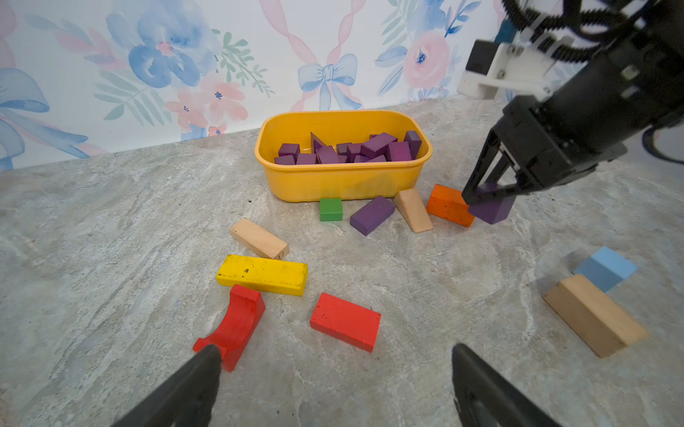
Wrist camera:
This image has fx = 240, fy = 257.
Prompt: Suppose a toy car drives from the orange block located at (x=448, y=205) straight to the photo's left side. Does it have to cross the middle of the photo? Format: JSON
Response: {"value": "yes"}

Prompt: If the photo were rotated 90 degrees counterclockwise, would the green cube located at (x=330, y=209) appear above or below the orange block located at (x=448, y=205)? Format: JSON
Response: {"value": "below"}

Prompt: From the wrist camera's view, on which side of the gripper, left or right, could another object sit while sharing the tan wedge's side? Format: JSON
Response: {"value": "right"}

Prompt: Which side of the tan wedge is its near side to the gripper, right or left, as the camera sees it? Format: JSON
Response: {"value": "left"}

